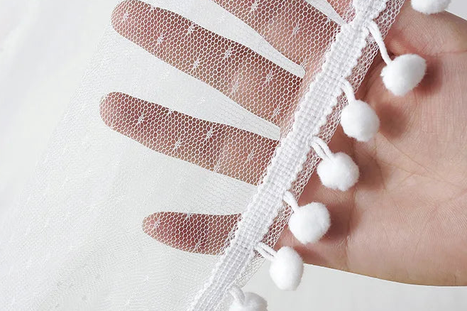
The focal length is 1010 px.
Input: Estimate the camera's range to the pom pom loop at 399,67. A rough figure will do. Tell me briefly.
Output: Roughly 0.36 meters.
Input: How far from the camera would you say the point at 201,16 is? A rough figure will do. Tell me briefly.
Output: Roughly 0.39 meters.
Input: How much distance separates the camera from the point at 273,38? A rough figure will do. Tell me briefly.
Output: Approximately 0.39 meters.
Input: What distance is there between the point at 47,219 and the pom pom loop at 399,67? A rough figure will do. Tell me briefly.
Output: ~0.15 meters
Input: I want to know how far the point at 201,16 is from the point at 273,38. A rough figure will do. Tell me briefly.
Output: Roughly 0.03 meters.
Input: Estimate the camera's range to the point at 47,219. A rough figure will do. Tell me briefly.
Output: I'd estimate 0.40 meters.
